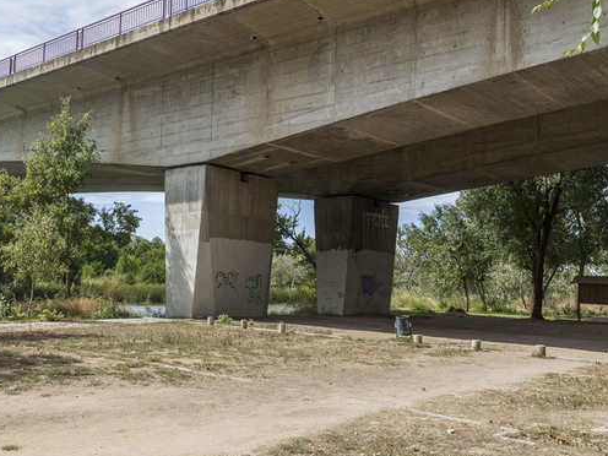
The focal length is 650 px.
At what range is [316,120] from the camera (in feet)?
69.1

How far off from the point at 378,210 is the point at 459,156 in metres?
7.12

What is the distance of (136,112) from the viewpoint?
84.4 feet

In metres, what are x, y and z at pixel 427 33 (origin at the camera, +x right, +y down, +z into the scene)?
(3.36, -5.46, 19.10)

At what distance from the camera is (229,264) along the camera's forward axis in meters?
25.7

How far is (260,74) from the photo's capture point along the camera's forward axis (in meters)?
22.6

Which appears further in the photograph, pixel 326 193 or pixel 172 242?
pixel 326 193

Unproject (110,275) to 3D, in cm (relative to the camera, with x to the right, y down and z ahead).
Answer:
(-1880, 460, 6103)

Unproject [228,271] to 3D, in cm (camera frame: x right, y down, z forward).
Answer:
(-305, 174, 2563)

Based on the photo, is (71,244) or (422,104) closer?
(422,104)

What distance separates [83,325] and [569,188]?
27.0 m

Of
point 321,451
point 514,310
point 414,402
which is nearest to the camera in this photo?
point 321,451

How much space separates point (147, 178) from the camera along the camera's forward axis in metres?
31.2

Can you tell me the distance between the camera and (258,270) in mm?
26889

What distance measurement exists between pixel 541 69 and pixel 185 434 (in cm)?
1425

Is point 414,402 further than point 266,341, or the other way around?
point 266,341

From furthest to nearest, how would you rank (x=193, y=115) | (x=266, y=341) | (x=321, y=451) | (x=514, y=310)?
(x=514, y=310), (x=193, y=115), (x=266, y=341), (x=321, y=451)

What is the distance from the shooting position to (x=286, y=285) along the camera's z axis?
203 feet

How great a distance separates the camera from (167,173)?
25256 millimetres

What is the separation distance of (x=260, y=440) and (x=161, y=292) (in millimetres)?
42476

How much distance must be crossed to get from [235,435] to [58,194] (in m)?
19.8

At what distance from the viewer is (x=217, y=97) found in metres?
23.6

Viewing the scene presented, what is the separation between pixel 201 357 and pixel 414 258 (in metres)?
34.4
